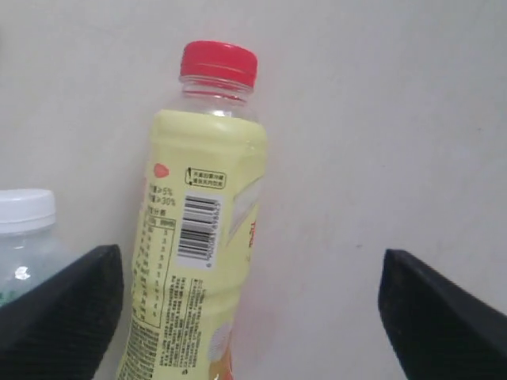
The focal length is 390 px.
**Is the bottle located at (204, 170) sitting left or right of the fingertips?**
left

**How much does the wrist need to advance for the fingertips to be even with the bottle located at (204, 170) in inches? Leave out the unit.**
2.6

